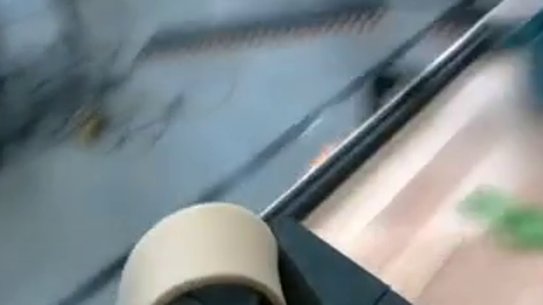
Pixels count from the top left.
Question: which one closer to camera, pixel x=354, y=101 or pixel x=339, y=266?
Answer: Pixel x=339, y=266.

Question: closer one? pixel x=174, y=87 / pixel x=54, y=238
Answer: Pixel x=54, y=238.

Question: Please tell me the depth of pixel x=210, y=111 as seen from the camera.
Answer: Approx. 2.61 m.

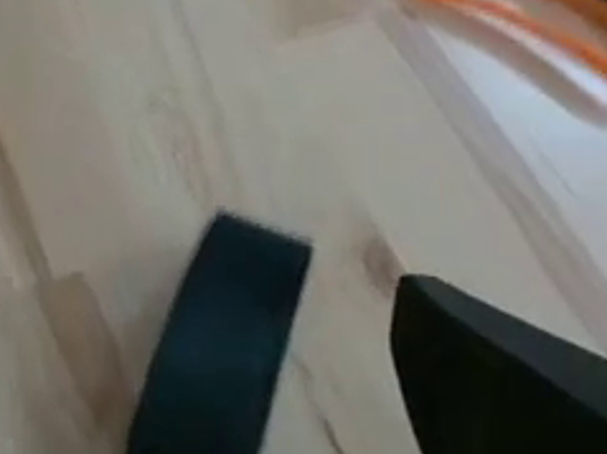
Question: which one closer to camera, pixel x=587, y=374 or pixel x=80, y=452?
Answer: Pixel x=587, y=374.

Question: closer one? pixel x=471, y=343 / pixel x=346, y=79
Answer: Pixel x=471, y=343.

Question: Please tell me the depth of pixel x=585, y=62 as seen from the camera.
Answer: Approx. 0.23 m.

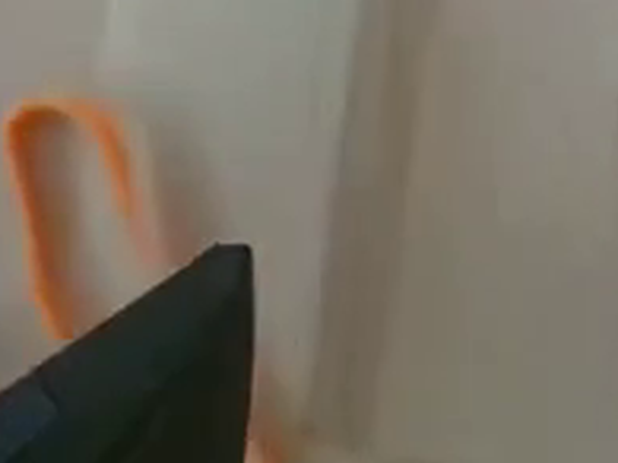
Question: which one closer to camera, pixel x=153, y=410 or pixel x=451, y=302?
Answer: Pixel x=153, y=410.

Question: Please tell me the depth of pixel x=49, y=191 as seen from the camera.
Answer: Approx. 0.18 m.

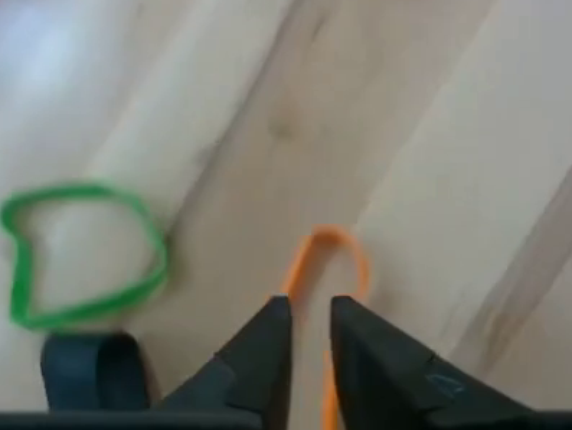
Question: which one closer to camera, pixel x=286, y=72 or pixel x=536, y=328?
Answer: Pixel x=536, y=328.

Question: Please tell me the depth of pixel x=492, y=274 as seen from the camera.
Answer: Approx. 0.14 m.

